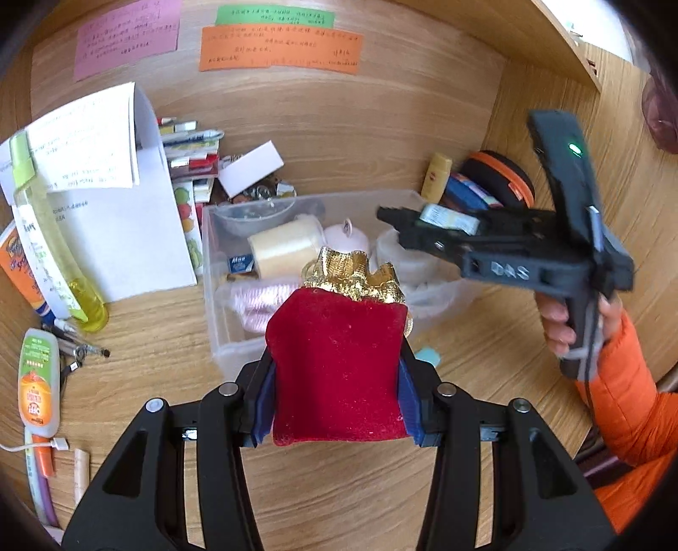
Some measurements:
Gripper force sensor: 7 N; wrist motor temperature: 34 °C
Q: How far does the camera sit from the surface at (x=159, y=176)?
A: Looking through the camera, the surface at (x=159, y=176) is about 16.3 cm away.
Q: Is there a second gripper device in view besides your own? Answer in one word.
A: Yes
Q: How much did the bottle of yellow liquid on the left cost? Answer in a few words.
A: Can't tell from the photo
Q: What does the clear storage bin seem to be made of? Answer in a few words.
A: Translucent plastic
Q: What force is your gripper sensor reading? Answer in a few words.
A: 7 N
